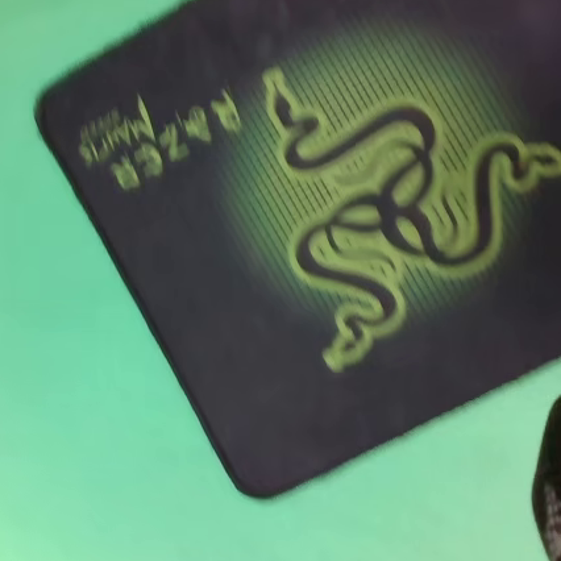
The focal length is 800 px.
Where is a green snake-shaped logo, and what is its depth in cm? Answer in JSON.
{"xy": [395, 220], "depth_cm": 39.5}
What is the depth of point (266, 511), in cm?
41.4
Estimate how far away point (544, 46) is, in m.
0.381
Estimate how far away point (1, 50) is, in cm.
41.7
